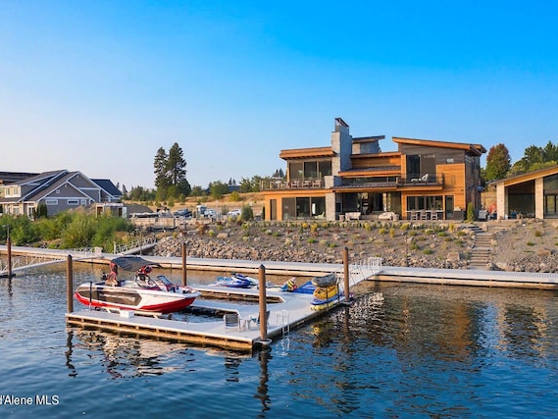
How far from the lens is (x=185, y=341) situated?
17.8 metres

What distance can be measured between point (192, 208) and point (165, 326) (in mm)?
57462

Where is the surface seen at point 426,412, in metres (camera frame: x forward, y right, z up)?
(11.75, 3.37, -4.65)

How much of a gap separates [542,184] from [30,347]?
109ft

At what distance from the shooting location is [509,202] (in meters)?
40.8

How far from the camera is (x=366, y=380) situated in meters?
13.8

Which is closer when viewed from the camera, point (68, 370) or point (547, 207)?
point (68, 370)

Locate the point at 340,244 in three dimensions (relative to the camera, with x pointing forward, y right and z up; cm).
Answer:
(3487, 421, -241)

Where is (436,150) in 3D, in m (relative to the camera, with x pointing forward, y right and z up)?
(41.07, 12.64, 4.71)

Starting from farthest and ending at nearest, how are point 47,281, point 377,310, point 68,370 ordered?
1. point 47,281
2. point 377,310
3. point 68,370

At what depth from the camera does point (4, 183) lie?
74.3 metres

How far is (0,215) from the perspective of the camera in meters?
59.7

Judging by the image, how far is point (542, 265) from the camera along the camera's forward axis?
90.2 feet

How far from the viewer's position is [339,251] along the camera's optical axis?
33740 millimetres

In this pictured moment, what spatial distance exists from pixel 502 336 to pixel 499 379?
407 centimetres

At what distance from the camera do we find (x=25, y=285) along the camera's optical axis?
28869 mm

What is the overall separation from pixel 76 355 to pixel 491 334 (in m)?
13.9

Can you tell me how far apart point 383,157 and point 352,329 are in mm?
28336

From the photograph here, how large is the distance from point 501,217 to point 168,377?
30.1m

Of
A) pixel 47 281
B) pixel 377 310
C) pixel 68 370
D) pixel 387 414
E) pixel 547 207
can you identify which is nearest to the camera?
pixel 387 414

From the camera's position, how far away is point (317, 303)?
21.0 meters

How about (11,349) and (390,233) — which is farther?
(390,233)

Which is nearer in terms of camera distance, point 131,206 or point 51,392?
point 51,392
